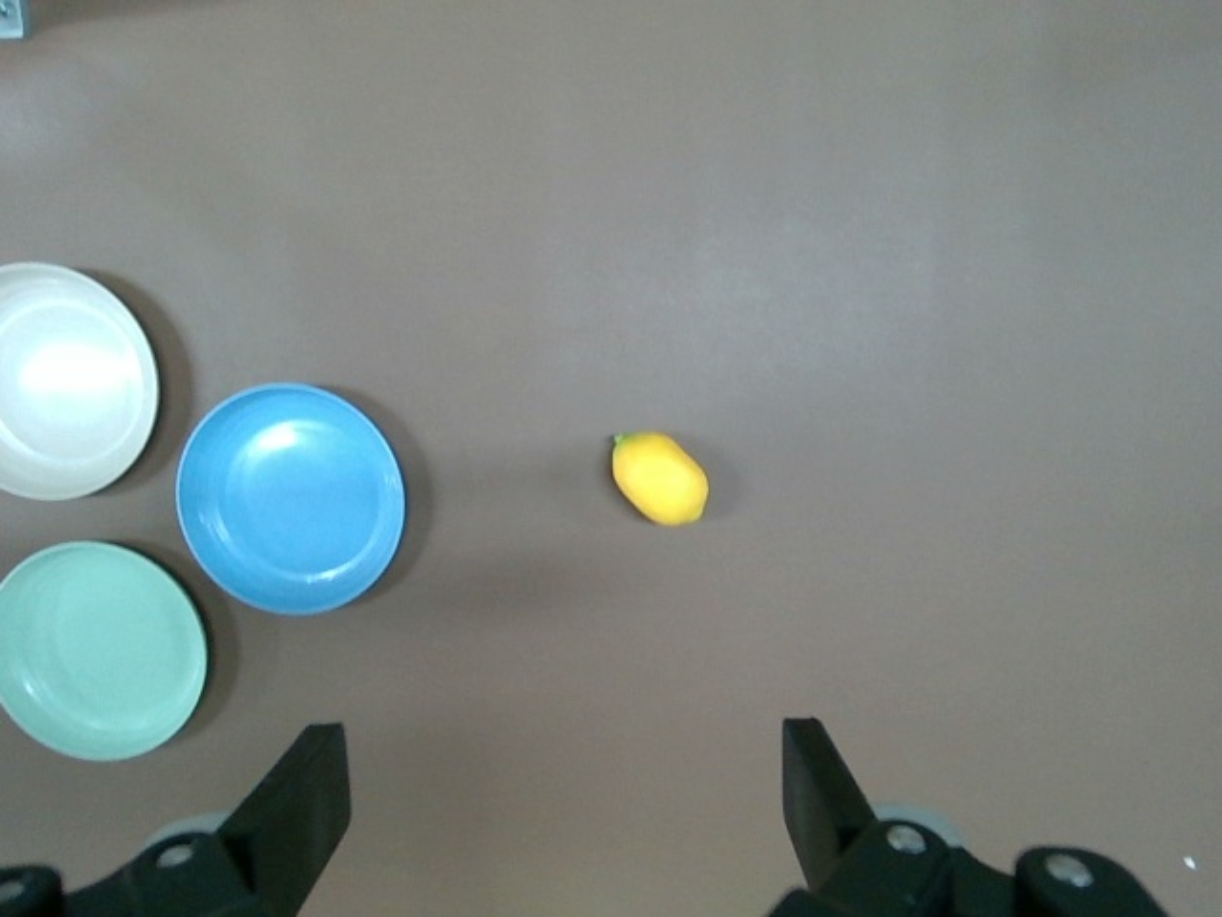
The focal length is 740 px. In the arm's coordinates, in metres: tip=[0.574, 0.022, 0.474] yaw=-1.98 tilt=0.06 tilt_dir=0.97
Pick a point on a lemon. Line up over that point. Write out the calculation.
Lemon: at (659, 478)
Going straight down, the gripper lands at: (628, 478)
Error right in the image: about 0.026 m
Error up in the image: about 0.001 m
Image right, in the arm's axes = (cos(yaw), sin(yaw)) = (cos(-1.98), sin(-1.98)) = (-0.398, -0.917)
Image up, in the arm's axes = (-sin(yaw), cos(yaw)) = (0.917, -0.398)
Move = error right * image right + error up * image up = 0.026 * (-0.398, -0.917) + 0.001 * (0.917, -0.398) = (-0.009, -0.024) m
Goal = tip + move = (0.574, 0.022) + (-0.009, -0.024) = (0.565, -0.002) m
Distance to move = sqrt((-0.009)^2 + (-0.024)^2) = 0.026 m
Lined up to begin with (within 0.02 m)? 0.026 >= 0.02, so no
